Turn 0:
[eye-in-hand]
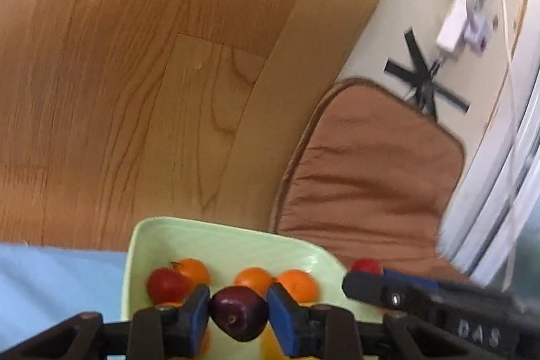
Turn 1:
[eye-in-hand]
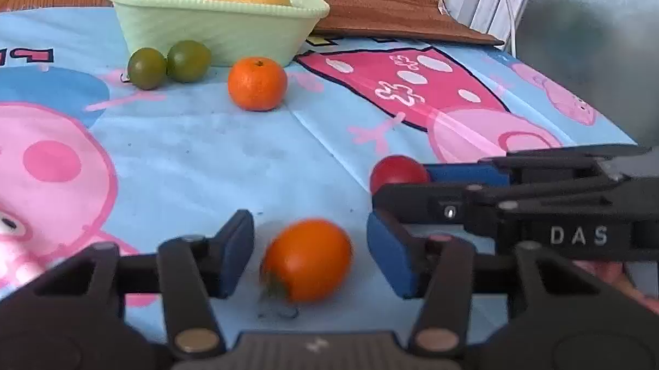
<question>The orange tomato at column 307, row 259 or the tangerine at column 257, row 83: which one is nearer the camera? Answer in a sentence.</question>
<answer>Comparing the orange tomato at column 307, row 259 with the tangerine at column 257, row 83, the nearer to the camera is the orange tomato.</answer>
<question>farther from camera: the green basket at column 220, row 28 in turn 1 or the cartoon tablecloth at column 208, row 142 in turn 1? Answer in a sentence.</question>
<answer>Of the green basket at column 220, row 28 in turn 1 and the cartoon tablecloth at column 208, row 142 in turn 1, the camera is farther from the green basket.</answer>
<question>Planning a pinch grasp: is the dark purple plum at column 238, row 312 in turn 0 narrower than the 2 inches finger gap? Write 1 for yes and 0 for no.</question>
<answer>1</answer>
